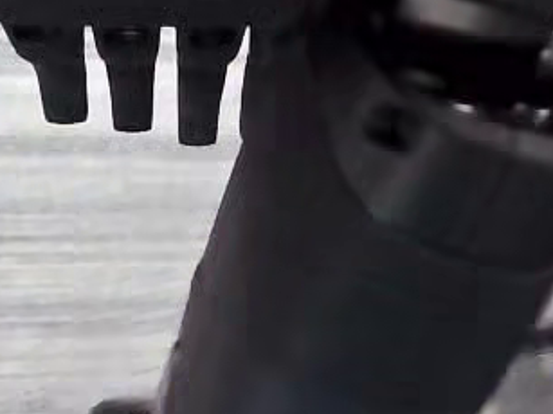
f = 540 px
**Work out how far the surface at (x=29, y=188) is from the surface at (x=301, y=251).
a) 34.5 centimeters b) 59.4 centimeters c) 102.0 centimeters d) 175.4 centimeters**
b

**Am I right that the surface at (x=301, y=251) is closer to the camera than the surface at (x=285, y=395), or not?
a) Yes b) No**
a

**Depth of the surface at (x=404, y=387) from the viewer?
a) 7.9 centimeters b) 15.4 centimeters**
a

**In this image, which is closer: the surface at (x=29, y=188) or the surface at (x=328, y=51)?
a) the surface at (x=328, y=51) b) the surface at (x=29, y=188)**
a

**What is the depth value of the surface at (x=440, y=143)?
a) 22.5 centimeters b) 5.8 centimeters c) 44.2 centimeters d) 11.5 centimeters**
b

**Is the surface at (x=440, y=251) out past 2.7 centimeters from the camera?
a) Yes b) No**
a

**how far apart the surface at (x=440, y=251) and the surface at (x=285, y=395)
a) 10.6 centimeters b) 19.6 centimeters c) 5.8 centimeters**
c

